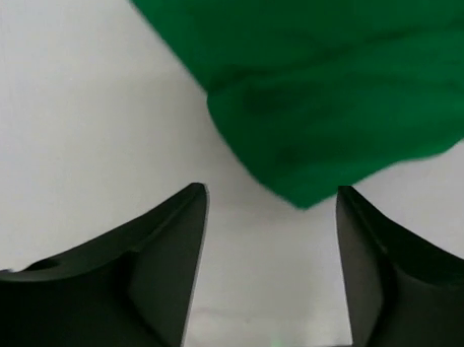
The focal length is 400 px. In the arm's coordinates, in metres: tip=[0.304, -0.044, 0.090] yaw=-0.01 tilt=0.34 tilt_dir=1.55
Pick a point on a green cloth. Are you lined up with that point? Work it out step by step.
Green cloth: at (355, 36)
Where the gripper would land: (274, 107)
Offset right in the picture ≈ 0.040 m
Offset up in the picture ≈ 0.038 m
Picture right, in the arm's axes = (cos(yaw), sin(yaw)) = (cos(-0.01), sin(-0.01)) = (1.000, -0.010)
Picture up, in the arm's axes = (-sin(yaw), cos(yaw)) = (0.010, 1.000)
Move = offset right · picture right + offset up · picture up = 0.040 · (1.000, -0.010) + 0.038 · (0.010, 1.000) = (0.040, 0.038) m
Target = tip + move = (0.304, -0.044) + (0.040, 0.038) = (0.344, -0.006) m
Distance to move = √(0.040² + 0.038²) = 0.055 m
Lined up (within 0.02 m)? 0.055 ≥ 0.02, so no
